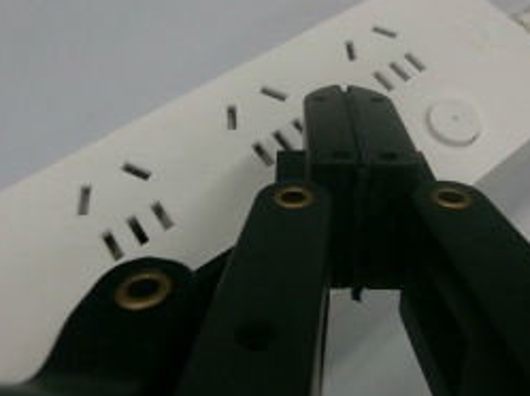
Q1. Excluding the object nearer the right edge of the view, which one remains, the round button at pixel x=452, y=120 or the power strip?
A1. the power strip

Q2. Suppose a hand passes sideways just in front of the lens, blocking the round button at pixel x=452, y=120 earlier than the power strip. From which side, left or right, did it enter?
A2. right

